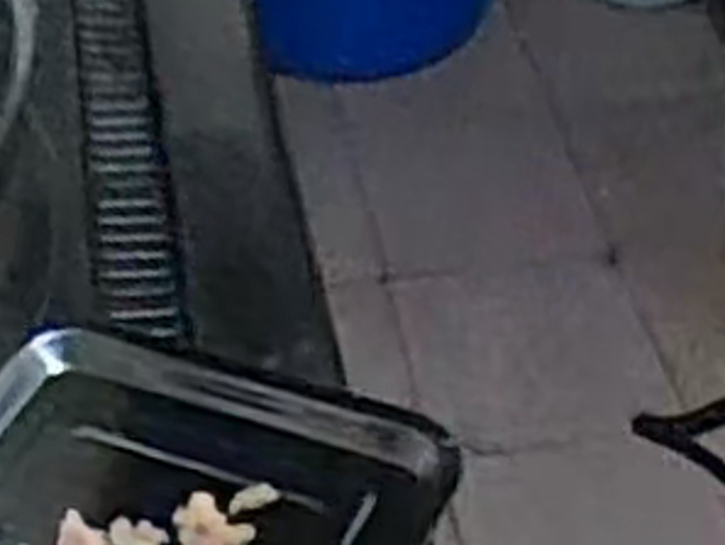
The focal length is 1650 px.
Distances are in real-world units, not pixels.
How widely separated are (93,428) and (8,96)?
174 millimetres

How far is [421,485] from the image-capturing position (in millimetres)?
783

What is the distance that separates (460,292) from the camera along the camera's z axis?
2.083m

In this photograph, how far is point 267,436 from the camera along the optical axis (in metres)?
0.816

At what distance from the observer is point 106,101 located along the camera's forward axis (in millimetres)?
1094

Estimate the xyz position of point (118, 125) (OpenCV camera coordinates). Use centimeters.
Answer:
(-15.7, -9.4, 107.4)

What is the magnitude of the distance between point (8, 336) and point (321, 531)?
0.664 ft

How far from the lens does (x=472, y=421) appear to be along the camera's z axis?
2079 mm

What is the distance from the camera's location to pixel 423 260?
2076 mm

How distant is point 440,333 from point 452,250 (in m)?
0.109

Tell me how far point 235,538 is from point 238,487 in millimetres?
31

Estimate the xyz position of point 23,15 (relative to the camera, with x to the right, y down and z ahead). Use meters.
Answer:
(-0.178, -0.135, 0.880)

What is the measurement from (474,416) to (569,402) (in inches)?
5.04

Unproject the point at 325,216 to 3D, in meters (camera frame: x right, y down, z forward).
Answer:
(-0.045, -0.069, 2.055)

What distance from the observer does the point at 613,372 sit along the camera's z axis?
214.3 cm

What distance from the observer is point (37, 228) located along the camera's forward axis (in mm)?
914

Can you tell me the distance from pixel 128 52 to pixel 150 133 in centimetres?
11.1

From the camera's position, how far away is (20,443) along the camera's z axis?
0.835m
